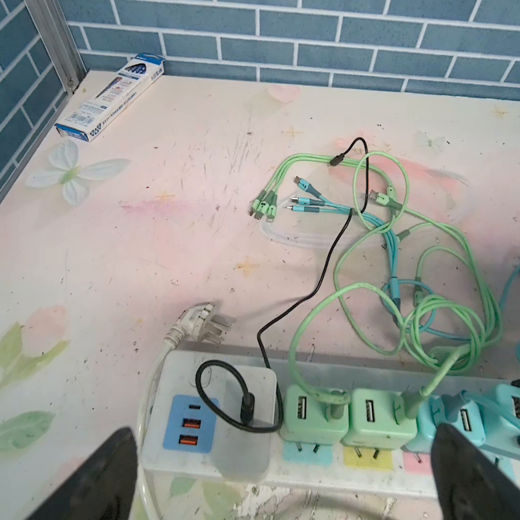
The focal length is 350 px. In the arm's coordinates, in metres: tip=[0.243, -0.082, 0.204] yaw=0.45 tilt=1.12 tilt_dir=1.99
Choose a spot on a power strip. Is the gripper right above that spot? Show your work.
Power strip: pixel (378, 480)
Spot straight below the gripper: (258, 493)
Error right in the image ≈ 0.074 m
Error up in the image ≈ 0.003 m
Image right, in the arm's axes = (cos(yaw), sin(yaw)) = (cos(0.45), sin(0.45)) = (0.900, 0.435)
Image up, in the arm's axes = (-sin(yaw), cos(yaw)) = (-0.435, 0.900)
Move = error right · image right + error up · image up = 0.074 · (0.900, 0.435) + 0.003 · (-0.435, 0.900) = (0.065, 0.035) m
New position = tip + move = (0.243, -0.082) + (0.065, 0.035) = (0.308, -0.047) m
Length of the move = √(0.065² + 0.035²) = 0.074 m
Lined up (within 0.02 m)? 0.074 ≥ 0.02, so no
